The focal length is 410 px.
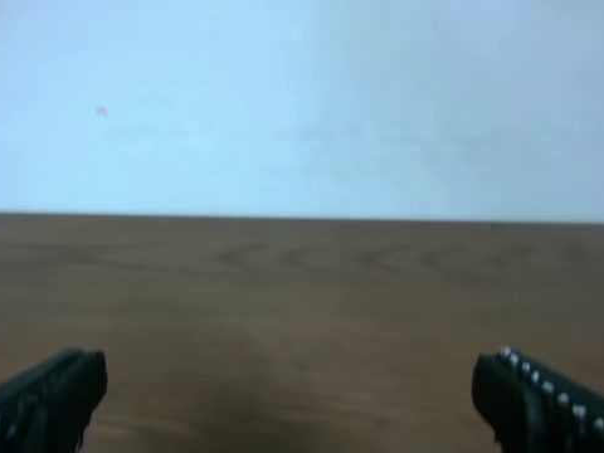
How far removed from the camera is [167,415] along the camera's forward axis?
37.8 centimetres

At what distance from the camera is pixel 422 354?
462mm

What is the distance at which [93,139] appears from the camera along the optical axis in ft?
1.846

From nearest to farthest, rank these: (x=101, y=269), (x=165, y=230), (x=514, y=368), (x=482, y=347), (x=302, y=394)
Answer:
(x=514, y=368)
(x=302, y=394)
(x=482, y=347)
(x=101, y=269)
(x=165, y=230)

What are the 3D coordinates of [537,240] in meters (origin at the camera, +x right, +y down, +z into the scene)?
(0.381, 0.023, 0.666)

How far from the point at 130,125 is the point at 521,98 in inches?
21.67

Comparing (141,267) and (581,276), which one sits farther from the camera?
(581,276)

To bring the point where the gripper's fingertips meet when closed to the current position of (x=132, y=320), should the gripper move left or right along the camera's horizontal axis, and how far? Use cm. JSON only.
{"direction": "left", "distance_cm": 19.2}

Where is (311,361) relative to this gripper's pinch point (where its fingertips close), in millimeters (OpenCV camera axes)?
(13, 112, 346)

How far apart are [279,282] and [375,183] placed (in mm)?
228

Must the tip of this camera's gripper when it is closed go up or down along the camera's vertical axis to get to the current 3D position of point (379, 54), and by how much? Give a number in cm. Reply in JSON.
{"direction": "up", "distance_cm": 25.7}

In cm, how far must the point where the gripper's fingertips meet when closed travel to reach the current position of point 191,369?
36.3

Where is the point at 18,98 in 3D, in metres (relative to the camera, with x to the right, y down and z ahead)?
(-0.373, -0.168, 0.523)

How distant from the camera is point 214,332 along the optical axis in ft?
1.515

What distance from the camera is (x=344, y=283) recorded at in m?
0.547

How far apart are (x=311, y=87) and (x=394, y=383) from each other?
0.380m

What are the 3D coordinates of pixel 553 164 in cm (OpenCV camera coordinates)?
(39.6, -9.8, 65.1)

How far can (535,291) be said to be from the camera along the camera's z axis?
0.564 meters

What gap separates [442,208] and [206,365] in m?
0.455

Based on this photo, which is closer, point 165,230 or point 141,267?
point 141,267

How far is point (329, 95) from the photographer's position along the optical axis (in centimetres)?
55.7

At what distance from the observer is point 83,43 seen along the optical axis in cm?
49.3

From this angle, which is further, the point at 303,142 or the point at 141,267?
the point at 303,142

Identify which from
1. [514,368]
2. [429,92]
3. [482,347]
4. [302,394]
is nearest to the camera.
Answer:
[514,368]

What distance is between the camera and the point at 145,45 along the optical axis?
0.501 meters

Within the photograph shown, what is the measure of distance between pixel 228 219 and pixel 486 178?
1.360 ft

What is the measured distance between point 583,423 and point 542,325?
0.521 m
